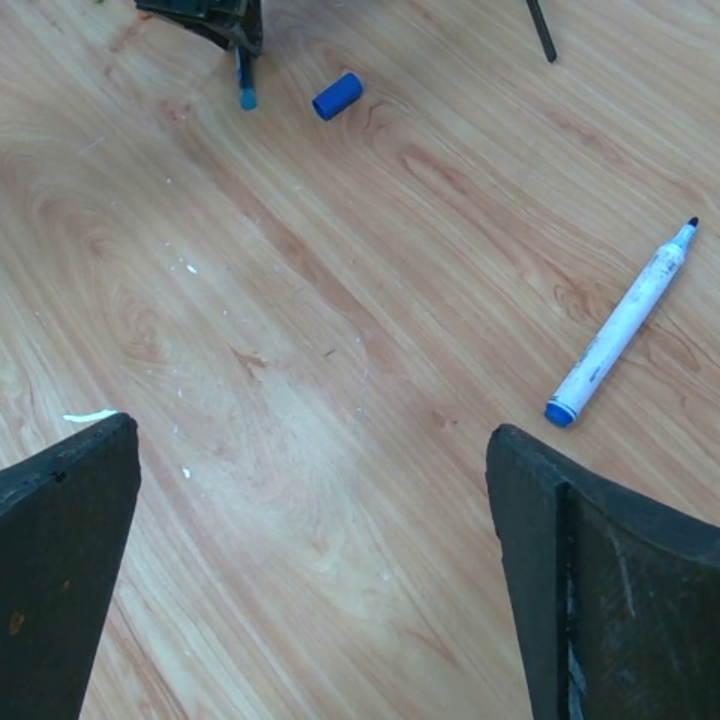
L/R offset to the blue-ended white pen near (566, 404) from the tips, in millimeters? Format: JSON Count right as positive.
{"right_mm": 119}
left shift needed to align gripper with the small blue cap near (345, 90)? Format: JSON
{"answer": false}
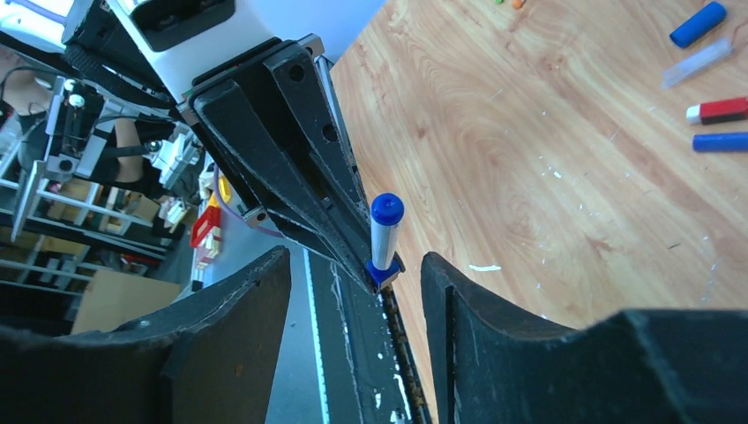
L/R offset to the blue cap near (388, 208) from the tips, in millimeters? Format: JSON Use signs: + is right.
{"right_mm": 12}
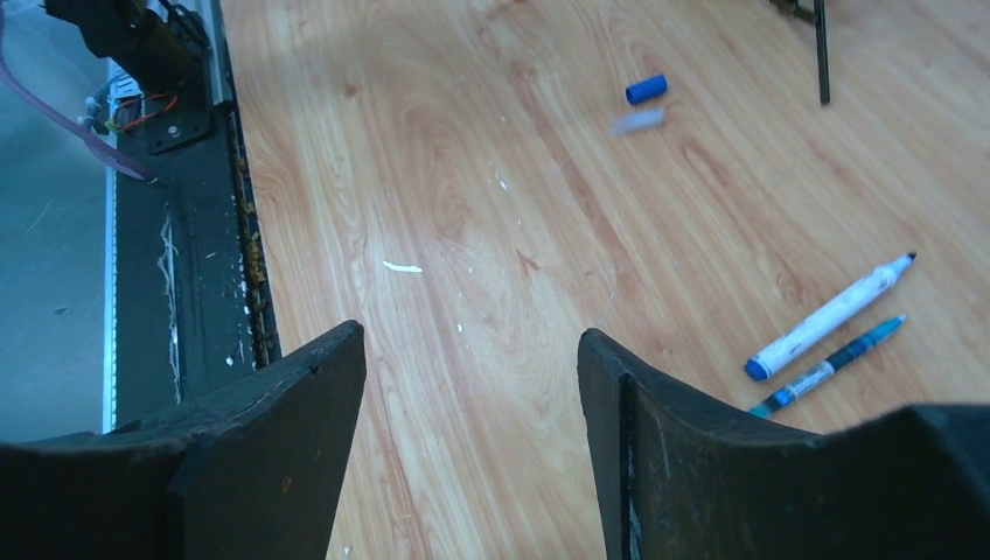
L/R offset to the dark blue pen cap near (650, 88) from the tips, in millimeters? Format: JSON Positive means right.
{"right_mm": 138}
